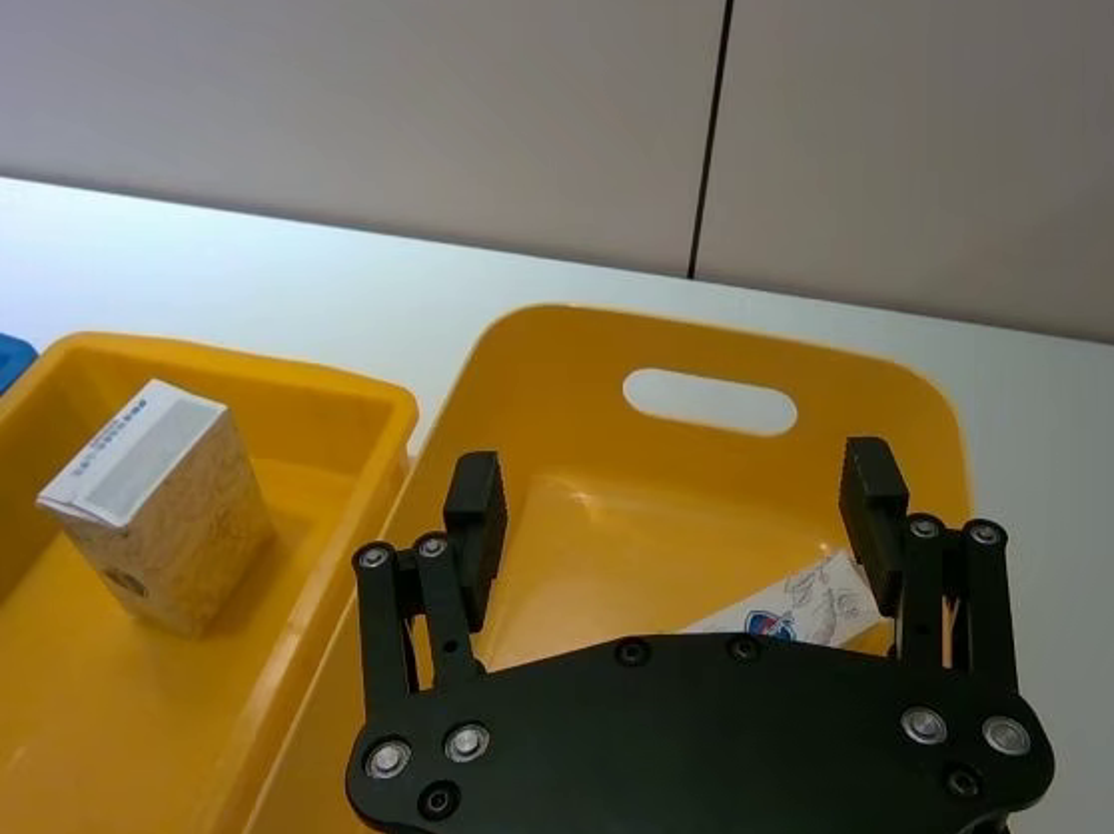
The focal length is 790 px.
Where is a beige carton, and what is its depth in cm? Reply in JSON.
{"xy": [158, 507], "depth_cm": 28.7}
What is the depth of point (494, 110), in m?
0.473
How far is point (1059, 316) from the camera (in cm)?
49.0
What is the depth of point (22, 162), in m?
0.589
